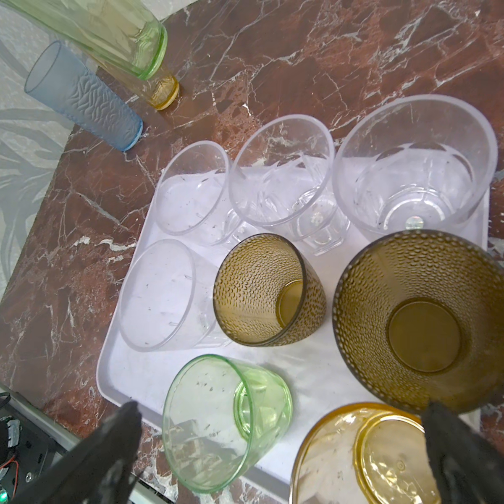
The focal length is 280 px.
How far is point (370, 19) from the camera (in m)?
0.330
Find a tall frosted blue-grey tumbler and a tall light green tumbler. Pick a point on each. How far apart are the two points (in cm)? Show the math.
Tall frosted blue-grey tumbler: pixel (61, 82), depth: about 38.9 cm
Tall light green tumbler: pixel (114, 28), depth: about 37.0 cm
Gap in the image plane: about 10.1 cm
Depth gap = 38.9 - 37.0 = 1.9 cm
Distance = sqrt(gap in the image plane^2 + depth gap^2) = sqrt(10.1^2 + 1.9^2) = 10.3 cm
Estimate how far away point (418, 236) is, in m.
0.140
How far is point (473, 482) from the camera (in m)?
0.071
